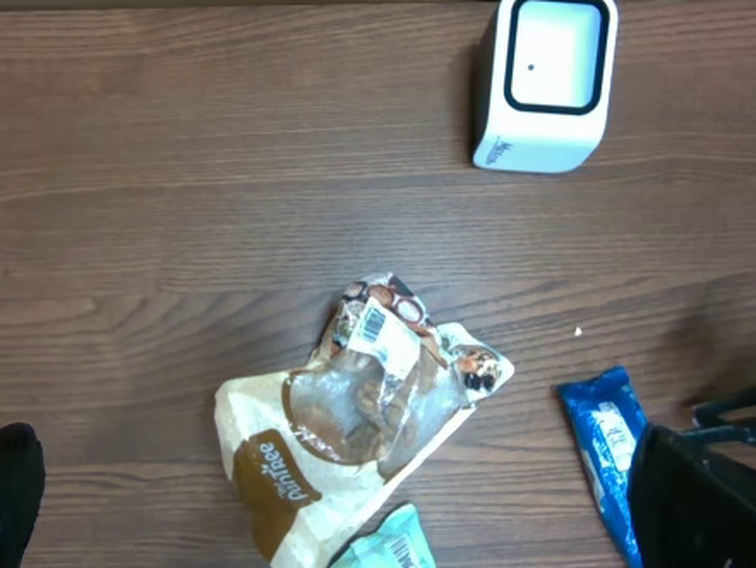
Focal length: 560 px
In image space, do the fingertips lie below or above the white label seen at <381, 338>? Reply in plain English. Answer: The fingertips appear below the white label seen at <381, 338> in the camera image.
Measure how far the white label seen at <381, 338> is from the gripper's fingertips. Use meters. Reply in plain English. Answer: Approximately 0.295 meters.
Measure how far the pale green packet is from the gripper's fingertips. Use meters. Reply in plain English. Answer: Approximately 0.335 meters.
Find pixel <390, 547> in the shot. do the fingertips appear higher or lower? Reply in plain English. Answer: The fingertips are higher in the shot.
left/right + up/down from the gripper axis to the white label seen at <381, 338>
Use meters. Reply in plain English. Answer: It's 0.037 meters right and 0.146 meters down.
